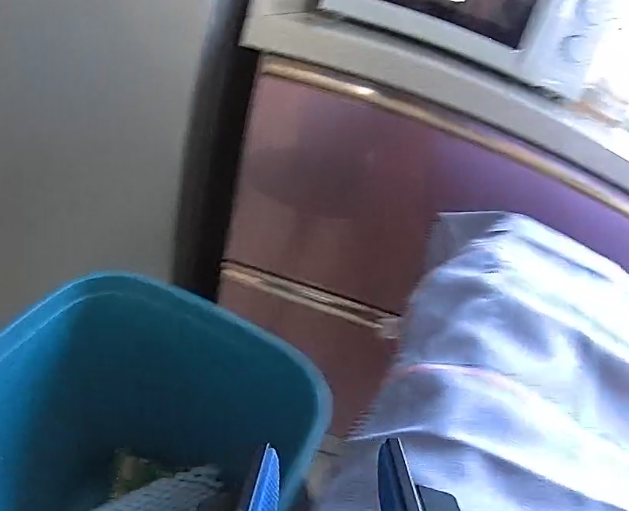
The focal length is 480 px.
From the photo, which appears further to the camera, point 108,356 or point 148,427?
point 148,427

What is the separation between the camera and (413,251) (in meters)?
0.656

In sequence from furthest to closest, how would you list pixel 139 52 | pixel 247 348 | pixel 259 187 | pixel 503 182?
pixel 259 187
pixel 503 182
pixel 139 52
pixel 247 348

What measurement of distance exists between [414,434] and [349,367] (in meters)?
0.600

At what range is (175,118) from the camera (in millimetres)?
525

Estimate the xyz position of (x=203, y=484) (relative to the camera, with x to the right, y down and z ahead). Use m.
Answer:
(-0.080, 0.159, 0.305)

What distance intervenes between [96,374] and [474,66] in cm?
66.0

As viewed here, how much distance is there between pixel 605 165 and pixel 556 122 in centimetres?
9.0

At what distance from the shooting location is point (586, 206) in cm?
56.3

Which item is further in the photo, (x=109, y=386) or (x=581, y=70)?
(x=581, y=70)

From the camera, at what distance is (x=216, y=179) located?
67.5cm

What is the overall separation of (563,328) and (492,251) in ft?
0.304

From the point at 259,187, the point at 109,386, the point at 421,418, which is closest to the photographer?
the point at 421,418

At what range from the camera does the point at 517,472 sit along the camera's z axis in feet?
0.564

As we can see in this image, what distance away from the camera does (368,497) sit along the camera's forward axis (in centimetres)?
16.3

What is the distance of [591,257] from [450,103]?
10.29 inches

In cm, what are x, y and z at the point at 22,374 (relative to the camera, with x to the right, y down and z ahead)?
(-18.2, 6.7, 25.2)

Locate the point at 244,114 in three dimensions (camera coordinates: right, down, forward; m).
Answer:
(-0.100, -0.206, 0.671)

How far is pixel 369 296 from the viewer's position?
0.708 meters

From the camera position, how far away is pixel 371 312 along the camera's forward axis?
0.722 m

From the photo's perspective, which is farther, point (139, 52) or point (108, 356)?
point (139, 52)

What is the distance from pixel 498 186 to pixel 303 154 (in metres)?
0.253

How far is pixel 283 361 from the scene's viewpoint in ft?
0.899
